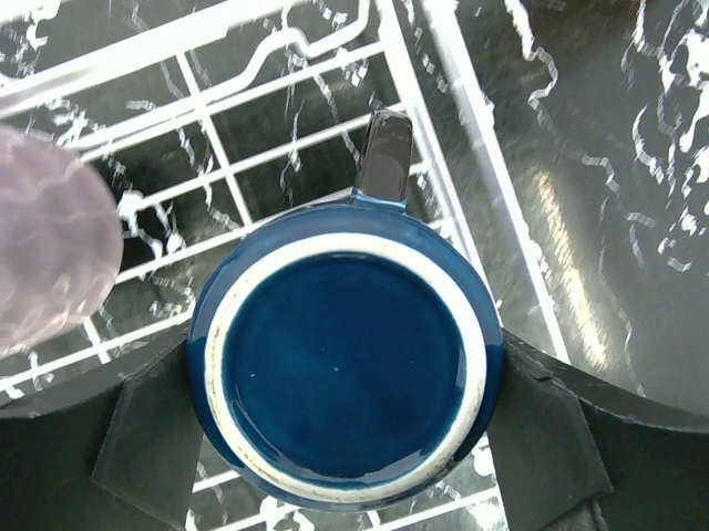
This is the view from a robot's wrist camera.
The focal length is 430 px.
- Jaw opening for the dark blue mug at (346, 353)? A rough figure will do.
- about 78 mm
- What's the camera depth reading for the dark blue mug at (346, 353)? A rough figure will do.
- about 108 mm
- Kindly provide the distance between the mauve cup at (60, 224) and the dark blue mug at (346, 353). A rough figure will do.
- about 114 mm
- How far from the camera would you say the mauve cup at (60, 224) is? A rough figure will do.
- about 149 mm
